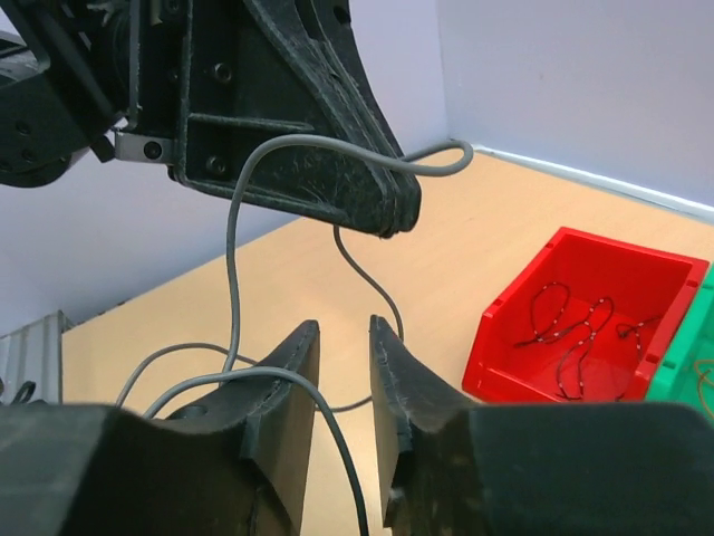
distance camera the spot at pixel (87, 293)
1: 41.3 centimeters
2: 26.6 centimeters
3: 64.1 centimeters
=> 3
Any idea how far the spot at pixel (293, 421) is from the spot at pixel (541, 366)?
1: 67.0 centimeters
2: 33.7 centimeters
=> 2
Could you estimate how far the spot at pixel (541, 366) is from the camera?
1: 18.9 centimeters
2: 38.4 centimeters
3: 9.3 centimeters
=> 2
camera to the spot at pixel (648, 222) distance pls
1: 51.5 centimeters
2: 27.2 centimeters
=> 1
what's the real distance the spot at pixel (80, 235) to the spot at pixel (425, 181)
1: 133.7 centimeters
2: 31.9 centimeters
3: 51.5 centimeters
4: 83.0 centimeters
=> 3
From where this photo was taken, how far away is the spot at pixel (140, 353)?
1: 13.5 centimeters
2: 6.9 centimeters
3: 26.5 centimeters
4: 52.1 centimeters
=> 4
